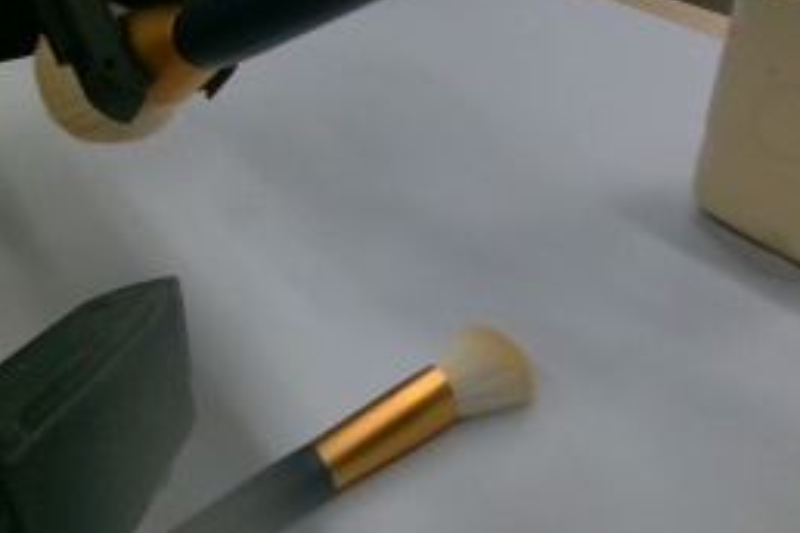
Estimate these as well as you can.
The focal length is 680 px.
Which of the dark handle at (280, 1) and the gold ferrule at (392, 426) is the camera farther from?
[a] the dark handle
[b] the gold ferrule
b
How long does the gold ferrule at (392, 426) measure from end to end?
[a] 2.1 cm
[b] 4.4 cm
b
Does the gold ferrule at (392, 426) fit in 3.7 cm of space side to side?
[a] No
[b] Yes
b
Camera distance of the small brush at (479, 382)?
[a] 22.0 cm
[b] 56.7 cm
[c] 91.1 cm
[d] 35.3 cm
a
